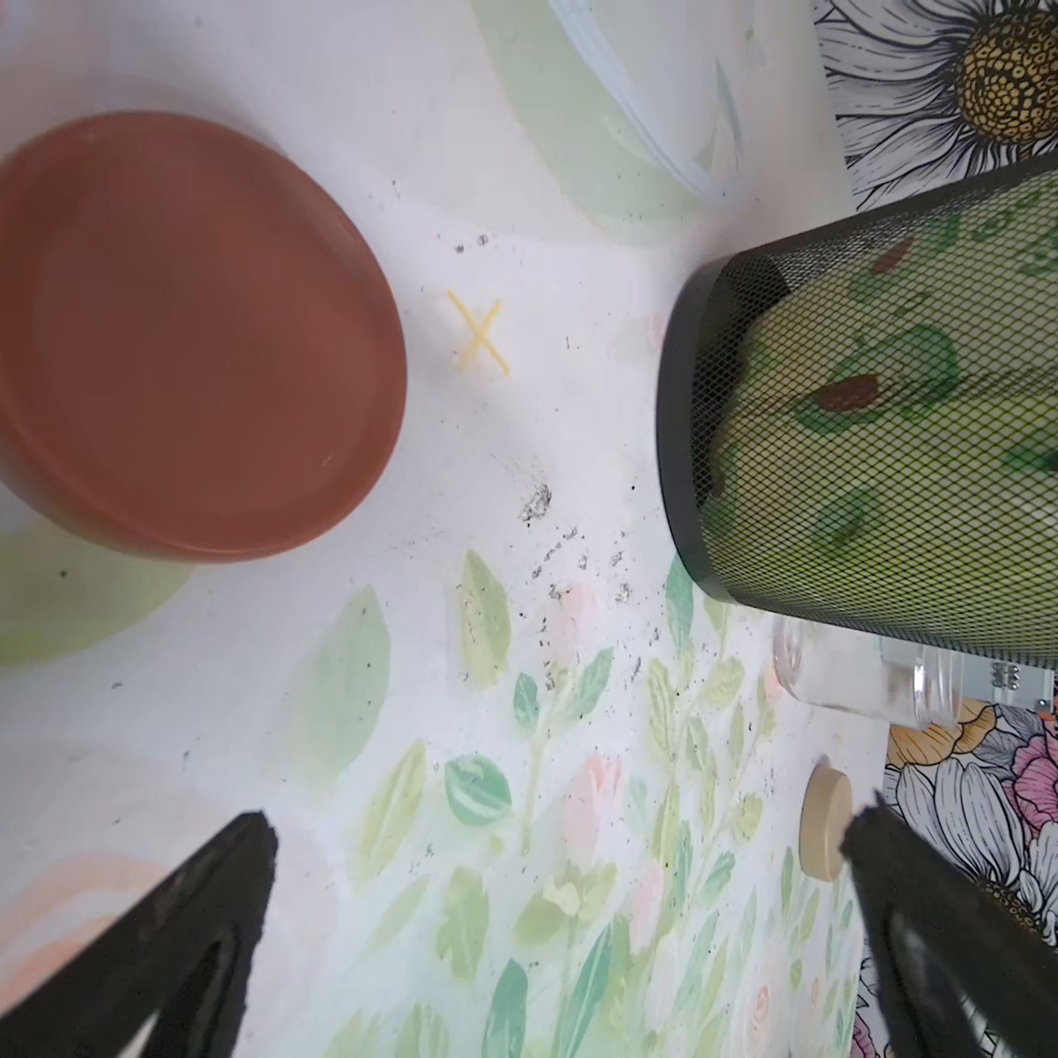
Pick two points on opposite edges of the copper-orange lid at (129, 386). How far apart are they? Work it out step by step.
True size ≈ 7.9 cm
Edge pixels: (22, 499), (319, 186)
Size in the image = √((319 - 22)² + (499 - 186)²) = 431 px
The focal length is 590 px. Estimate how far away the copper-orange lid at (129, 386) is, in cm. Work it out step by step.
Depth = focal length × true size / size in the image = 590 × 7.9 / 431 = 10.8 cm
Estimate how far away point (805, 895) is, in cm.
49.2
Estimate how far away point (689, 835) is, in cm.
31.8
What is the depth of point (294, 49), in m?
0.14
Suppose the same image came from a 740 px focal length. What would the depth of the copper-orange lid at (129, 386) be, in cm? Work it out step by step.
Depth = focal length × true size / size in the image = 740 × 7.9 / 431 = 13.6 cm
